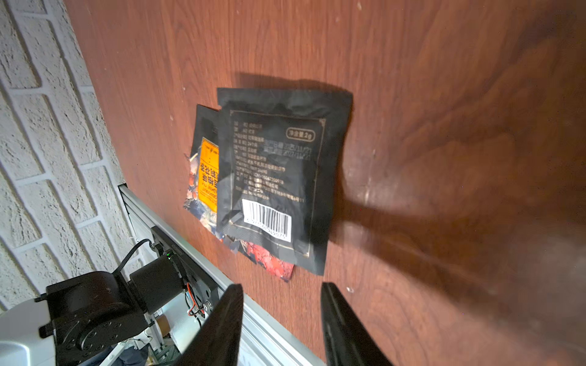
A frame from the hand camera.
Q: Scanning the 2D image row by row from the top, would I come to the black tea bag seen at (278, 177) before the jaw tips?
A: Yes
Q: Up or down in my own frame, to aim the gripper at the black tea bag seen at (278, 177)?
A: Up
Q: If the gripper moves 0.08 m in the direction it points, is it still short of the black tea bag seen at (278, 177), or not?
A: No
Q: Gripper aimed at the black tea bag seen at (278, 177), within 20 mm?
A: No
